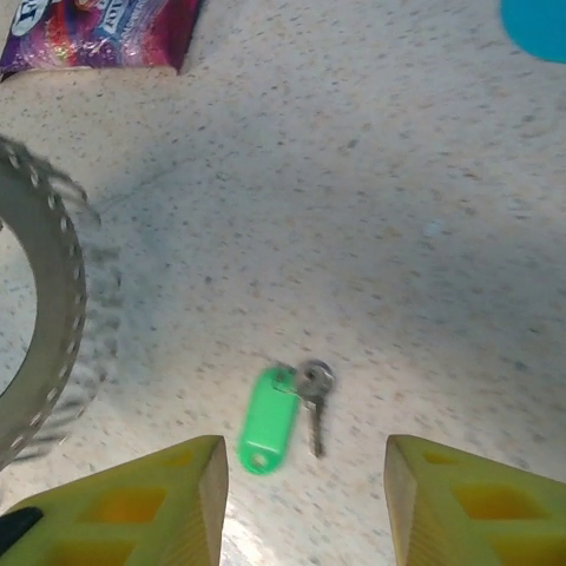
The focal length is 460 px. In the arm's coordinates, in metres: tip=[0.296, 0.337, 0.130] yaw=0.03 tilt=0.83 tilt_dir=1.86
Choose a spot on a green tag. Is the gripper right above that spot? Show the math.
Green tag: pixel (271, 412)
Where the gripper would land: (379, 452)
Offset right in the image ≈ -0.048 m
Offset up in the image ≈ 0.018 m
Image right, in the arm's axes = (cos(yaw), sin(yaw)) = (cos(0.03), sin(0.03)) = (1.000, 0.030)
Image up, in the arm's axes = (-sin(yaw), cos(yaw)) = (-0.030, 1.000)
Move = offset right × image right + offset up × image up = -0.048 × (1.000, 0.030) + 0.018 × (-0.030, 1.000) = (-0.049, 0.017) m
New position = tip + move = (0.296, 0.337) + (-0.049, 0.017) = (0.247, 0.354) m
Distance to move = √((-0.049)² + 0.017²) = 0.052 m
Lined up (within 0.02 m)? 0.052 ≥ 0.02, so no
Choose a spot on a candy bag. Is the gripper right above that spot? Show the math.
Candy bag: pixel (54, 34)
Where the gripper would land: (379, 452)
Offset right in the image ≈ -0.194 m
Offset up in the image ≈ 0.264 m
Image right, in the arm's axes = (cos(yaw), sin(yaw)) = (cos(0.03), sin(0.03)) = (1.000, 0.030)
Image up, in the arm's axes = (-sin(yaw), cos(yaw)) = (-0.030, 1.000)
Move = offset right × image right + offset up × image up = -0.194 × (1.000, 0.030) + 0.264 × (-0.030, 1.000) = (-0.202, 0.258) m
New position = tip + move = (0.296, 0.337) + (-0.202, 0.258) = (0.094, 0.595) m
Distance to move = √((-0.202)² + 0.258²) = 0.328 m
Lined up (within 0.02 m)? 0.328 ≥ 0.02, so no
